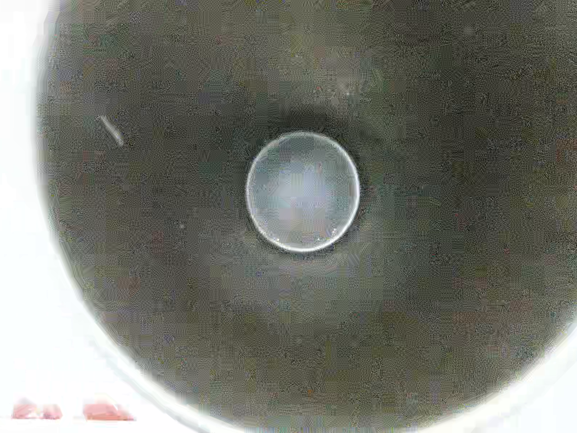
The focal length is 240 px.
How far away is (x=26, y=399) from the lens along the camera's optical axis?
5.63 inches

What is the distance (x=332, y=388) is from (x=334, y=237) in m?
0.080

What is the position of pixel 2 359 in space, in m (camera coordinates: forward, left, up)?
(0.144, 0.177, -0.083)

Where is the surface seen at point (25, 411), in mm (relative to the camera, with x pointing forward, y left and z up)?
(142, 161, -111)

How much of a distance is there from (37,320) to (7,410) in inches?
2.14

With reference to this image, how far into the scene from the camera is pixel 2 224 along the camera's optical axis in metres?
0.148

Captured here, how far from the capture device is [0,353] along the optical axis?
14.4cm

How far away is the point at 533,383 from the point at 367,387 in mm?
31

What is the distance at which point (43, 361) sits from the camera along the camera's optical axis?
0.472 feet

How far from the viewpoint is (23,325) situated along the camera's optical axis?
0.145 m

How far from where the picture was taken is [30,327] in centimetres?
14.5

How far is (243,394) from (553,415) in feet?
0.606

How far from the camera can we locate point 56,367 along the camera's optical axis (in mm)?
143

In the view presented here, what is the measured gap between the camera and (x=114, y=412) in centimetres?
14.1

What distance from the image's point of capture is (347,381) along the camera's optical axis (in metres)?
0.062

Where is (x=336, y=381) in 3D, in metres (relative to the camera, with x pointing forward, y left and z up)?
(0.062, -0.012, -0.039)
